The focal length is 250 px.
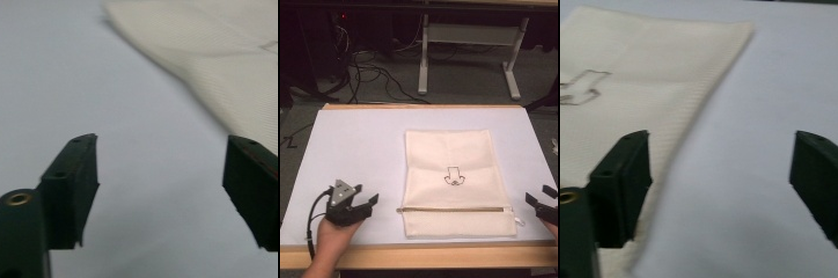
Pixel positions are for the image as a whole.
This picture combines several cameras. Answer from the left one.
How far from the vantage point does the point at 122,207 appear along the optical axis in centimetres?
15.4

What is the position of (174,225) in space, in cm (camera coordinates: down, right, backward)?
(5.1, 2.1, -14.9)

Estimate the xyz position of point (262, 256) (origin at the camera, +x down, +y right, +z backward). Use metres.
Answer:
(0.066, 0.069, -0.140)

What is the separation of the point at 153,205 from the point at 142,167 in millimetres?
29

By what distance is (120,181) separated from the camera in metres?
0.166

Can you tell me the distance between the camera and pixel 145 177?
0.555 feet

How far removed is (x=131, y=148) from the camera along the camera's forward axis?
185 millimetres

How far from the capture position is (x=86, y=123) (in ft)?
0.651

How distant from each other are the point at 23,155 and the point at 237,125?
16.4 centimetres

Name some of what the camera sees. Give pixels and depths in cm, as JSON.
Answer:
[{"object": "pouch", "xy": [272, 74], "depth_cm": 25.9}]

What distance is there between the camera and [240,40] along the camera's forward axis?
0.303 meters

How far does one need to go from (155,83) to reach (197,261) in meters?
0.154

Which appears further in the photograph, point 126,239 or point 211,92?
point 211,92

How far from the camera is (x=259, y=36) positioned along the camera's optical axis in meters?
0.316

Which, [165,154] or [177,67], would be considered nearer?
[165,154]

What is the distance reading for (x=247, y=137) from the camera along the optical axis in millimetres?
196

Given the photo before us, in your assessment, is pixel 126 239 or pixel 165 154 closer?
pixel 126 239

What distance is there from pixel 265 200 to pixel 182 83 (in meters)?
0.177
